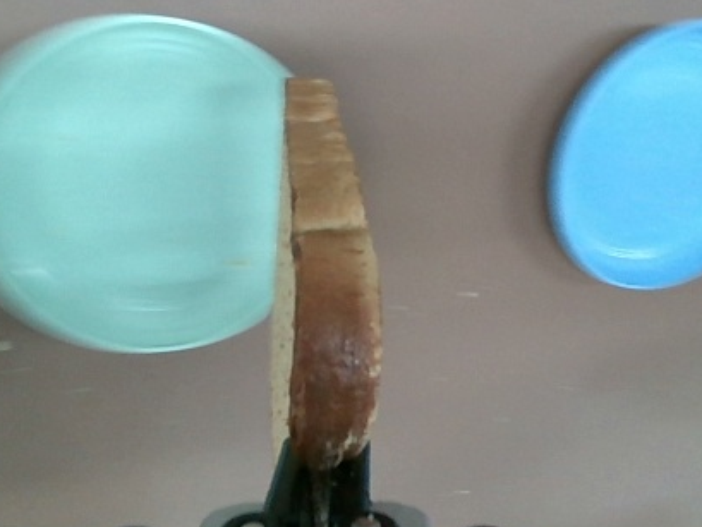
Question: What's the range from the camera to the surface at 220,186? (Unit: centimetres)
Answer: around 40.7 cm

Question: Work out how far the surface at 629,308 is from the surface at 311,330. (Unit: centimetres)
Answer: around 46.4 cm

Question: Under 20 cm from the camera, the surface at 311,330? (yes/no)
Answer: yes

